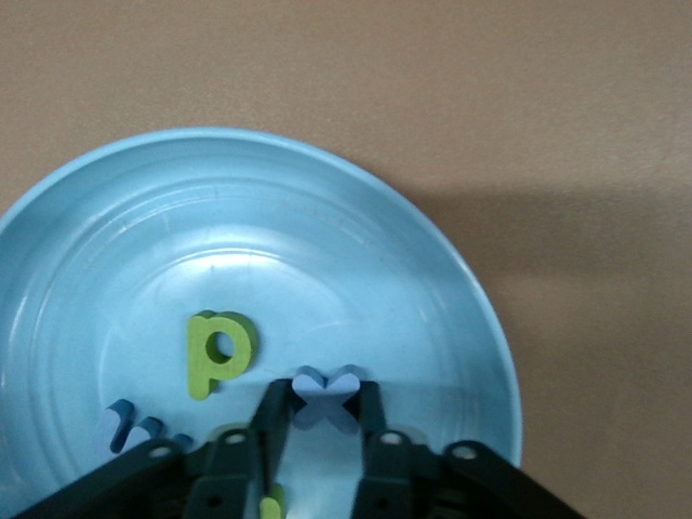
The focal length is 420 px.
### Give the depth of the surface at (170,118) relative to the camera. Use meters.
0.153

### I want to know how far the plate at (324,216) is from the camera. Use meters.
0.143

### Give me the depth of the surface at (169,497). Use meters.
0.105

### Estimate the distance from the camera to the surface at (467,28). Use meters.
0.139

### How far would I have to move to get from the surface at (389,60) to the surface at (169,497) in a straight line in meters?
0.147

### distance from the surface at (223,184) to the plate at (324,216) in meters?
0.037

